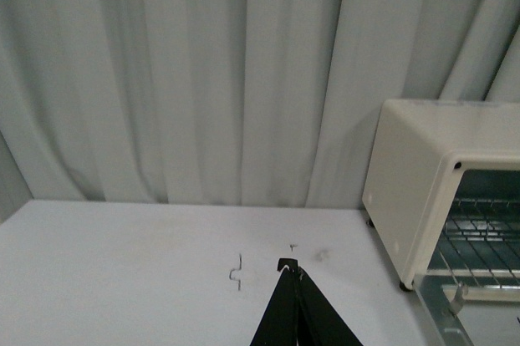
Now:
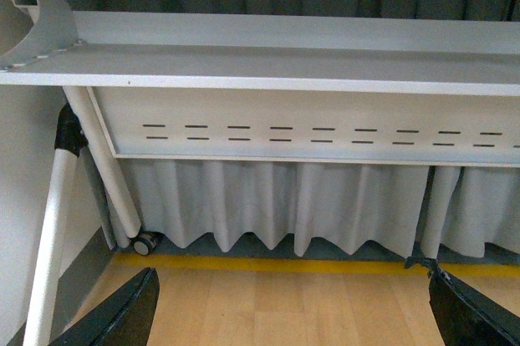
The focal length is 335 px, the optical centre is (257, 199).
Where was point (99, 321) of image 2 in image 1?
on the gripper
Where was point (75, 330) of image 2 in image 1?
on the gripper
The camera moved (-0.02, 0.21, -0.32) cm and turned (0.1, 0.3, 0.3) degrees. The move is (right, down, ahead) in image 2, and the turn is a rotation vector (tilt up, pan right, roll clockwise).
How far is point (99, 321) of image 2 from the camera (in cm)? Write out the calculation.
Match in image 1: it moves with the camera, so can't triangulate
Estimated depth ≈ 7.4 cm
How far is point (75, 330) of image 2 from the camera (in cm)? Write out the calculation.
Match in image 1: it moves with the camera, so can't triangulate
Estimated depth ≈ 7.1 cm
